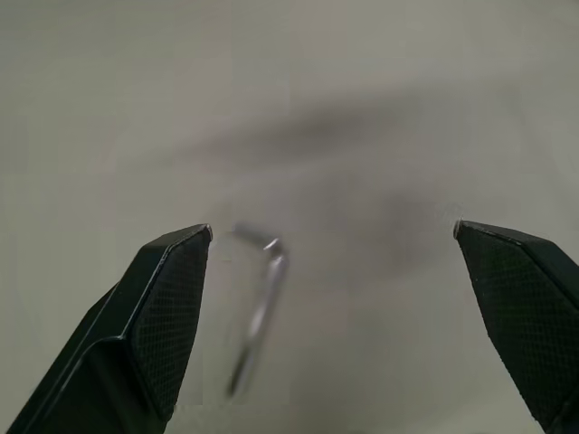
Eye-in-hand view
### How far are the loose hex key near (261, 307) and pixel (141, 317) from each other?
0.086 meters.

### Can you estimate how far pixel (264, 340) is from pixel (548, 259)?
0.099 meters.

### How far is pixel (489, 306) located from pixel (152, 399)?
0.076 meters.

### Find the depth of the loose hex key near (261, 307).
0.144 meters.

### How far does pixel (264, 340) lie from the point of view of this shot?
0.137 meters.

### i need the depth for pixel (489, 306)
0.084 meters.

